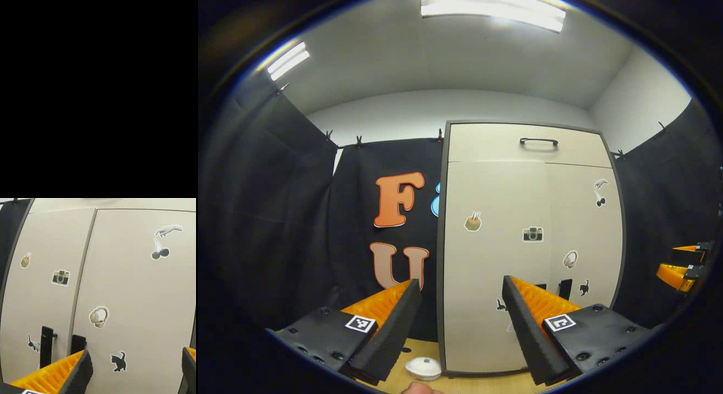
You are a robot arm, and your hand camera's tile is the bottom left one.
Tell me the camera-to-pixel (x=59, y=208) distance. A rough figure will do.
About 48 centimetres from the camera.
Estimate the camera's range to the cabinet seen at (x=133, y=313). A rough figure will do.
Approximately 35 centimetres.
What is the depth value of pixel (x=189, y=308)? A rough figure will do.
The depth is 32 centimetres.
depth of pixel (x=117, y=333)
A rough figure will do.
36 centimetres or so.
